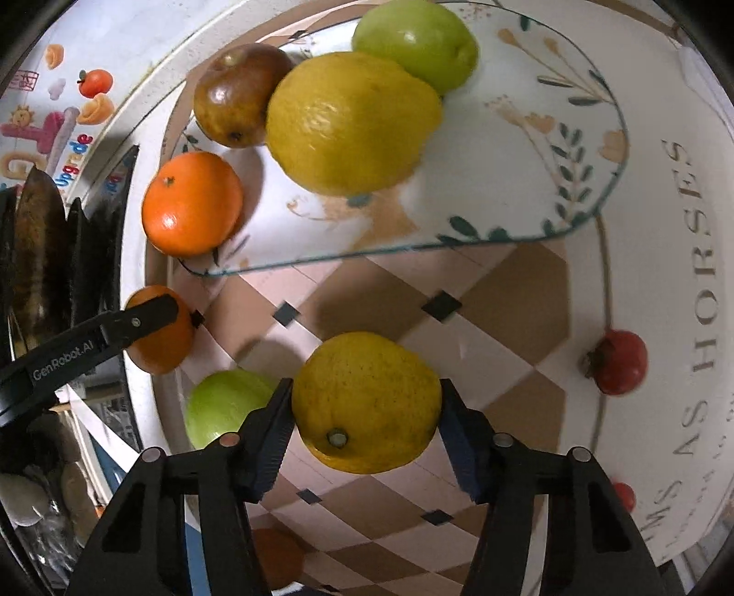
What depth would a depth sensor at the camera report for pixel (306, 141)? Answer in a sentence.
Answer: Pixel (306, 141) lies at roughly 7.9 centimeters from the camera.
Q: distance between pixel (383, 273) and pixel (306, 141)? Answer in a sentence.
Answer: The straight-line distance between pixel (383, 273) and pixel (306, 141) is 7.2 centimeters.
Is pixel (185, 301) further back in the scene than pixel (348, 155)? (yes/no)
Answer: Yes
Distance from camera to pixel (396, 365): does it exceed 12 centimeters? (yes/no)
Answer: No
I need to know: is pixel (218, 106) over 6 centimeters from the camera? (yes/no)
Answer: Yes
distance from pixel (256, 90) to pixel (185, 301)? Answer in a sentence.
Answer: The distance of pixel (256, 90) from pixel (185, 301) is about 15.8 centimeters.
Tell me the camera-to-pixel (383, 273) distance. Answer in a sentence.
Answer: The z-distance from the camera to pixel (383, 273) is 13.4 centimeters.
